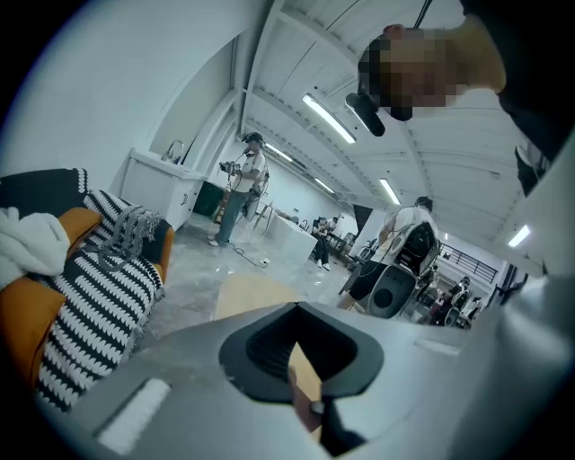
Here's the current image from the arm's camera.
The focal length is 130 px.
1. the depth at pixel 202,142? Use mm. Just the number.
1893
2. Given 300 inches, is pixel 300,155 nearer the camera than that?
yes
